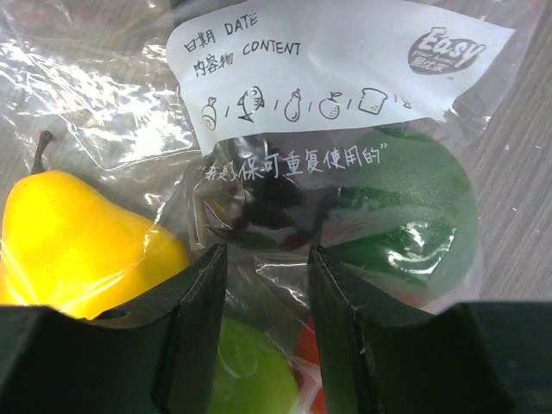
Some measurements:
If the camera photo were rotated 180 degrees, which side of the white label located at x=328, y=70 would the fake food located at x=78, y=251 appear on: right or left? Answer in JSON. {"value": "right"}
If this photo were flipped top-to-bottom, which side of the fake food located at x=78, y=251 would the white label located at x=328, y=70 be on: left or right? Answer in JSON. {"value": "right"}
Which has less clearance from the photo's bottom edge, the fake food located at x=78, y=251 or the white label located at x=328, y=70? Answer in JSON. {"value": "the fake food"}
